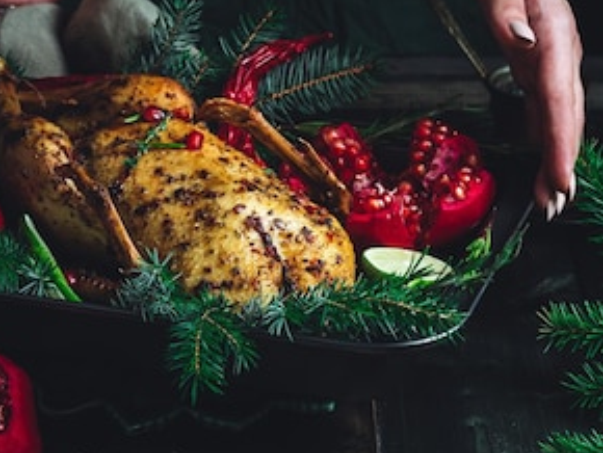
Of the grey cloth at (63,36) and the roasting tray at (105,327), the one with the larger depth is the grey cloth.
Tip to tip, the pomegranate at (412,190) measures about 12 centimetres.
